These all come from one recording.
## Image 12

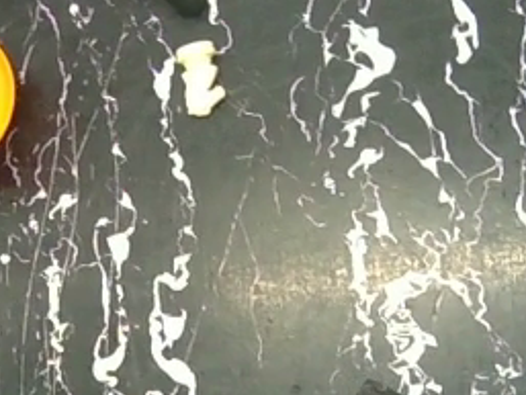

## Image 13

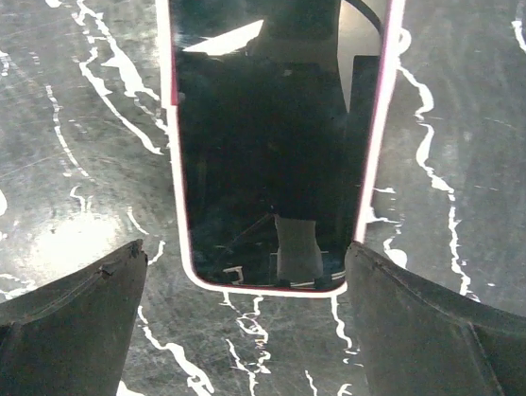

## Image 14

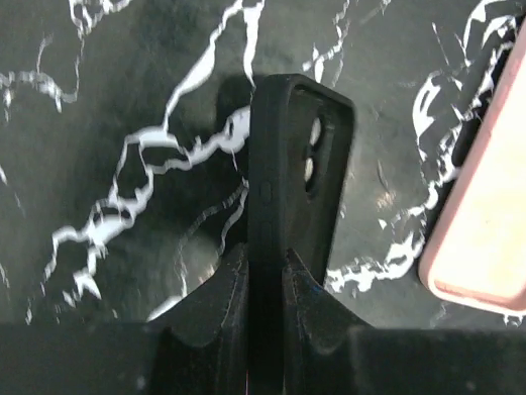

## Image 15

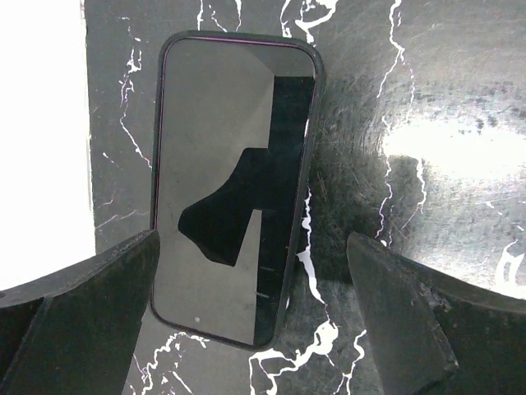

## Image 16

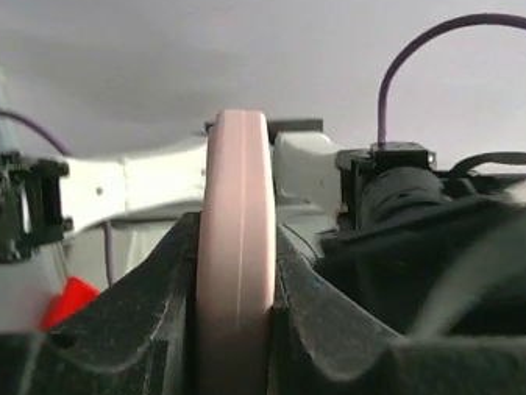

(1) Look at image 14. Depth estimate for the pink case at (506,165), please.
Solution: 19.6 cm.
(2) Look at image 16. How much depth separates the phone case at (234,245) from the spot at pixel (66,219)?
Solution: 37.9 cm.
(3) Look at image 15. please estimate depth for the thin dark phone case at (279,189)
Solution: 14.8 cm.
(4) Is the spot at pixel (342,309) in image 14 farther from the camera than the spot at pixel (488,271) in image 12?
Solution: No.
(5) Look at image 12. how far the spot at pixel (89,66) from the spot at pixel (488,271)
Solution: 27.6 cm.
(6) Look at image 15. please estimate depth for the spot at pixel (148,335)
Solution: 19.9 cm.
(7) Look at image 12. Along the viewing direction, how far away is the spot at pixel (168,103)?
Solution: 51.6 cm.
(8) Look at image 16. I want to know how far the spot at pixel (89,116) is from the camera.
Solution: 77.6 cm.
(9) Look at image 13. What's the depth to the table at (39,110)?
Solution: 14.4 cm.
